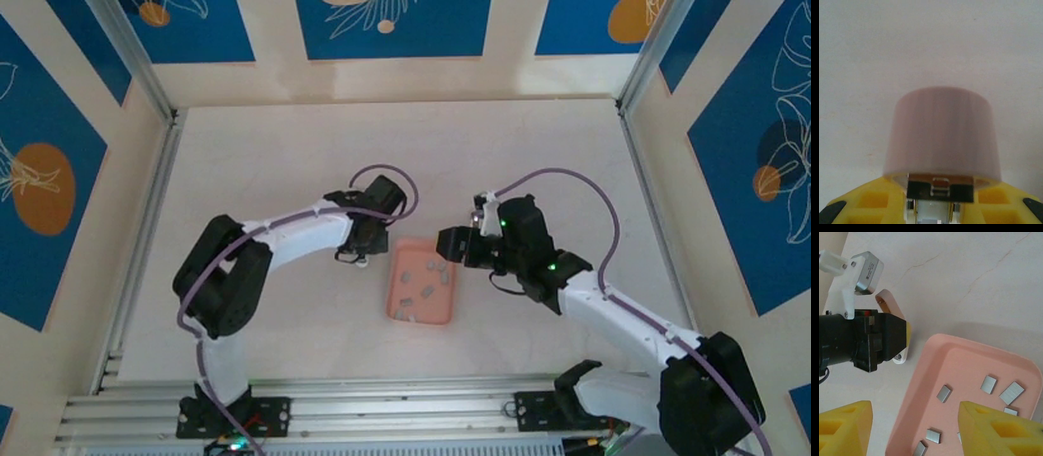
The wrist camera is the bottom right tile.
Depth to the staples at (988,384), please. ~20.4 centimetres.
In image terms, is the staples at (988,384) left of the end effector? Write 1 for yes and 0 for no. 0
